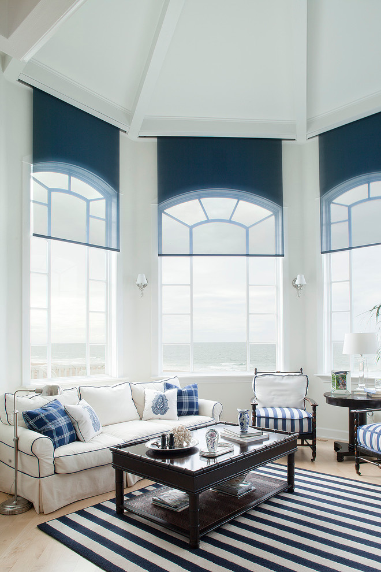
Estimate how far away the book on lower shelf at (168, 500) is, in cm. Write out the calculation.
Edge pixels: (153, 496), (188, 507)
True span ~ 27.8 cm
Span in the image = sqrt((188 - 153)**2 + (507 - 496)**2) = 37 px
Focal length ~ 430 px
Distance from the camera = focal length * true span / span in the image = 430 * 27.8 / 37 = 323.1 cm
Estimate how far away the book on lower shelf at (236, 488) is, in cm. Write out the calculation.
Edge pixels: (211, 488), (255, 488)
True span ~ 35.8 cm
Span in the image = 255 - 211 = 44 px
Distance from the camera = focal length * true span / span in the image = 430 * 35.8 / 44 = 349.9 cm
